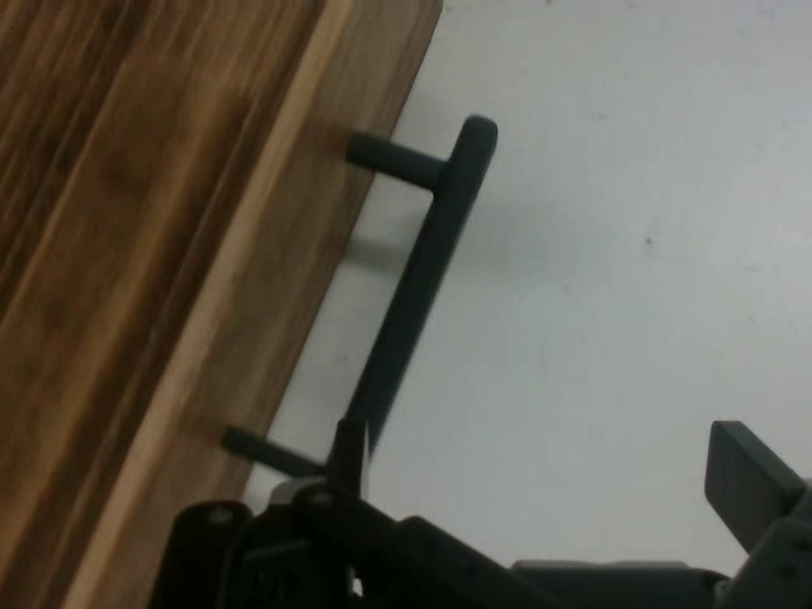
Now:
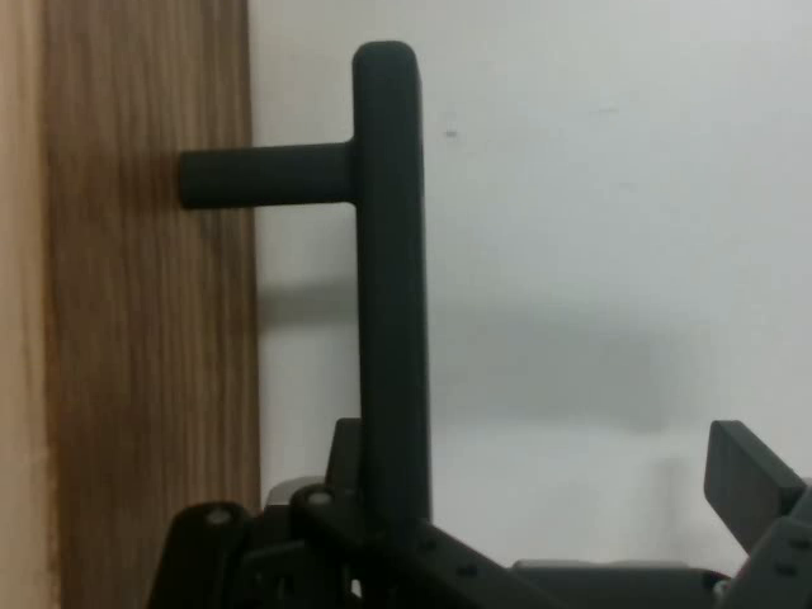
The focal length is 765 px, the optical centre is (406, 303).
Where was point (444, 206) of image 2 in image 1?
[635, 266]
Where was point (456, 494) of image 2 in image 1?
[566, 451]
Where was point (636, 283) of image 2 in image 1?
[741, 365]
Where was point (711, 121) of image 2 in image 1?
out of view
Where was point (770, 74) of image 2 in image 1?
out of view
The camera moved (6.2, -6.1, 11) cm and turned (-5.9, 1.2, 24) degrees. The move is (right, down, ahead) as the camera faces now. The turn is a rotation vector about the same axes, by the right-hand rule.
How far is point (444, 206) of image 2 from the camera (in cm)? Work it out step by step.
Match in image 1: (635, 266)
Lens distortion: small
Without the rotation = (635, 266) rotated by (5.9, -1.2, -24) degrees = (570, 101)
Disparity in x = 570 - 444 = 126 px
Pixels from centre = 570 - 406 = 164 px
Depth = (focal length * move right - pixels from centre * move ahead) / disparity = (765 * 6.2 - 164 * 11) / 126 = (4743 - 1804) / 126 = 2939 / 126 = 23.3 cm
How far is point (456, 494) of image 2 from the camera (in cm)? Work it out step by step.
Match in image 1: (566, 451)
Lens distortion: small
Without the rotation = (566, 451) rotated by (5.9, -1.2, -24) degrees = (578, 299)
Disparity in y = 299 - 494 = -195 px
Pixels from centre = 299 - 303 = -4 px
Depth = (focal length * move down - pixels from centre * move ahead) / disparity = (765 * (-6.1) - (-4) * 11) / (-195) = (-4666.5 - (-44)) / (-195) = -4622.5 / (-195) = 23.7 cm
